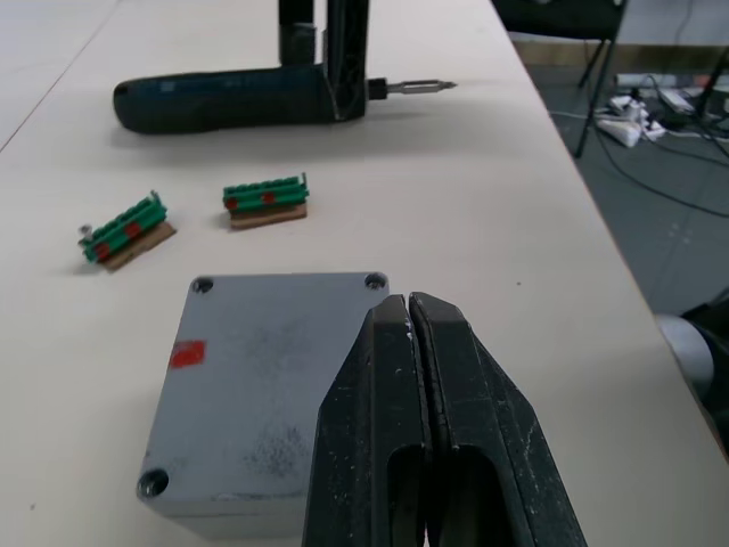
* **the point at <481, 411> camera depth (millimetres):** 61
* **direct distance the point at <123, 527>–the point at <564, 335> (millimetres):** 181
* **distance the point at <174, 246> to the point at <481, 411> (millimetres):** 209
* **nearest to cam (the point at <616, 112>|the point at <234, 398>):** point at <234, 398>
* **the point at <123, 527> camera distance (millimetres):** 145
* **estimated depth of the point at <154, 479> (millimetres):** 116
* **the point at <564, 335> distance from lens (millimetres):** 194
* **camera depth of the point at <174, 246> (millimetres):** 233
